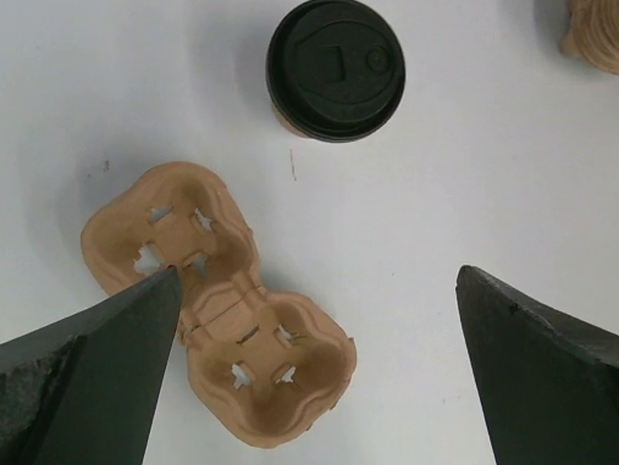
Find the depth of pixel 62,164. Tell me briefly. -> Looks like 34.9 cm.
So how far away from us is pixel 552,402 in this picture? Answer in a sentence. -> Pixel 552,402 sits about 8.9 cm away.
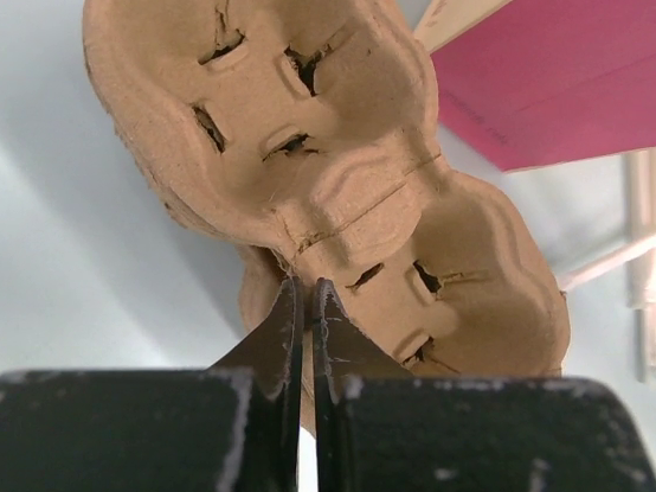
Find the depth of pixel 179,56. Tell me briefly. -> Looks like 15.9 cm.
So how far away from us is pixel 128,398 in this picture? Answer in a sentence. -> Pixel 128,398 sits about 3.3 cm away.
